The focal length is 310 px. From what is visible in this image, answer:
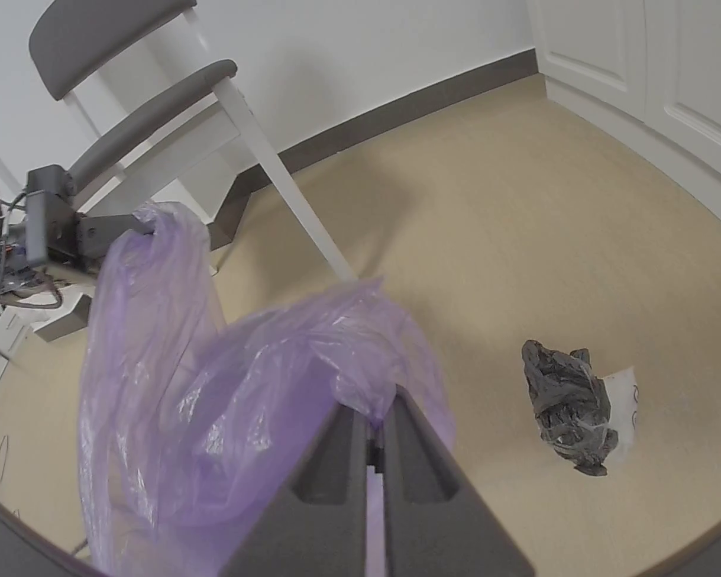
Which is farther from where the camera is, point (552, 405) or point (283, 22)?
point (283, 22)

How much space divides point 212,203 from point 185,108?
65.5cm

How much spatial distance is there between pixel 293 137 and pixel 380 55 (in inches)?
15.59

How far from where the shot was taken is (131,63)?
0.593 meters

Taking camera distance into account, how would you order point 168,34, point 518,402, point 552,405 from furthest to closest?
1. point 168,34
2. point 518,402
3. point 552,405

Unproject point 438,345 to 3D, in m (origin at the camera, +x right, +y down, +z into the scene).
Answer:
(0.115, 0.087, 0.452)

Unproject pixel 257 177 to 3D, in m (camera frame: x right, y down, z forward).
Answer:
(-0.383, -0.394, 1.042)

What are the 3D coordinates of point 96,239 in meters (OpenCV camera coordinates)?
(-0.189, -0.026, 0.177)

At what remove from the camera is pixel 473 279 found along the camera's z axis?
0.490 m

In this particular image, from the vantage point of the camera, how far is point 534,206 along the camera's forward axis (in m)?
0.513

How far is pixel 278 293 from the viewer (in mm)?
674

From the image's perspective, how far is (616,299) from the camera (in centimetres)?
35.8

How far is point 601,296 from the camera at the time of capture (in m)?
0.370

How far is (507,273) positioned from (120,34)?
88.3 cm

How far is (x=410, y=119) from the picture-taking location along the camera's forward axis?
914 mm

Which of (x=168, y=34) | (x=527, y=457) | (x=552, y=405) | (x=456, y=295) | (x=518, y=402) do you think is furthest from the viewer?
(x=168, y=34)

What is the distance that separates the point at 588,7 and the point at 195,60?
1052 mm

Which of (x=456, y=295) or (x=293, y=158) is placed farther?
(x=293, y=158)

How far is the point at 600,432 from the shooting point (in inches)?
8.58

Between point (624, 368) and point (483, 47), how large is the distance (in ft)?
3.149

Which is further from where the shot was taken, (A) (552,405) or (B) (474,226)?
(B) (474,226)

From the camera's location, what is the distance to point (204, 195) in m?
0.847

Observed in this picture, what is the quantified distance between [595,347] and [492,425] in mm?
168
